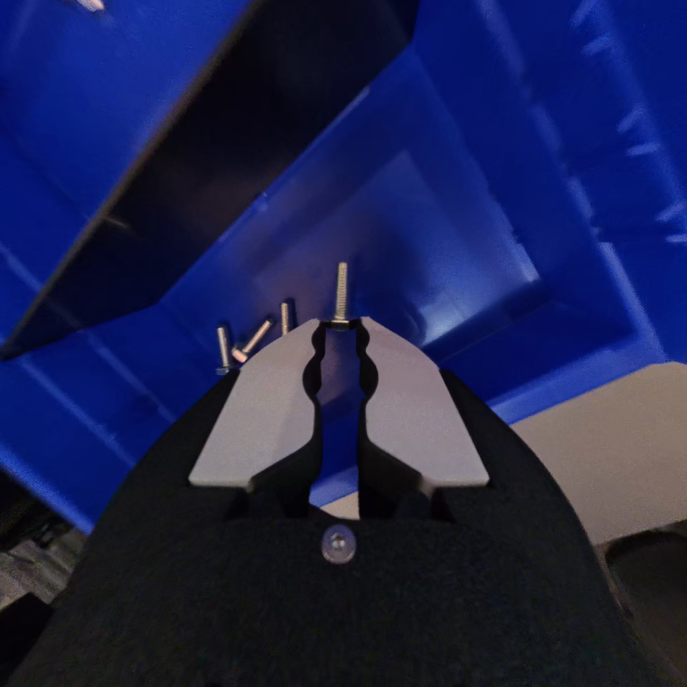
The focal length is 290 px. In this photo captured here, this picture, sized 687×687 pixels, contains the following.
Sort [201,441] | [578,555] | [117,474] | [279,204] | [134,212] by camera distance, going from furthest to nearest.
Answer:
[279,204]
[117,474]
[134,212]
[201,441]
[578,555]

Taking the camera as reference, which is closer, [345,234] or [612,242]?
[612,242]

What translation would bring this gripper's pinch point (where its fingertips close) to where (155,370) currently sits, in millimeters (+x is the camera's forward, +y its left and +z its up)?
(13, 101, -24)

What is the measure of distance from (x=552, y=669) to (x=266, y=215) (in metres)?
0.17

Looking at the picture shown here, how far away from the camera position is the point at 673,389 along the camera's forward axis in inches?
6.05

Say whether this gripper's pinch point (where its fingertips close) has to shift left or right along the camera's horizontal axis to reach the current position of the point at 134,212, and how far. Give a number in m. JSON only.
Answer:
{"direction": "left", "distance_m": 0.067}

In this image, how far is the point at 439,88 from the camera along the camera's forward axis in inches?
4.72

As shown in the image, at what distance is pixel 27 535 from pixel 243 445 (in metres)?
1.85

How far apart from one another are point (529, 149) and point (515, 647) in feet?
0.42

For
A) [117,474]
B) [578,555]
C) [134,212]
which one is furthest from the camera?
[117,474]

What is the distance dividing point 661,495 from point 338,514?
0.21 metres

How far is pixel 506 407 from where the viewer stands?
11.9 cm

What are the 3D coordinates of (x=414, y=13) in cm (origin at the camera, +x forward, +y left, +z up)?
(10.1, -2.5, 11.6)

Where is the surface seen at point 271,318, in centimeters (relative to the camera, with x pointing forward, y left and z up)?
(16.9, 4.3, 1.4)

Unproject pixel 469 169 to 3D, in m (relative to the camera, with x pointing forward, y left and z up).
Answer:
(0.132, -0.058, 0.079)

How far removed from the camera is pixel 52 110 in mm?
150

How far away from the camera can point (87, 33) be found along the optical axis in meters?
0.14

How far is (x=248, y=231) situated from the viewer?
15.7 centimetres

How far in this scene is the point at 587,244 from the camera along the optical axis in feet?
0.33

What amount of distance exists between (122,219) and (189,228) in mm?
37

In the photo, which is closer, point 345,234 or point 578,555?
point 578,555

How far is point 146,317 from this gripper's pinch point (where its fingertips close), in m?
0.12

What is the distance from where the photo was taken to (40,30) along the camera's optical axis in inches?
5.41

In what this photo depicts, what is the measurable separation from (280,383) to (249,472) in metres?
0.03

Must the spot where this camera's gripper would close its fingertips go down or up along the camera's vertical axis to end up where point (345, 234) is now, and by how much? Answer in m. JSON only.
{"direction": "up", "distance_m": 0.047}

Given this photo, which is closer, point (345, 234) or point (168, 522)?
point (168, 522)

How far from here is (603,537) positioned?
0.20m
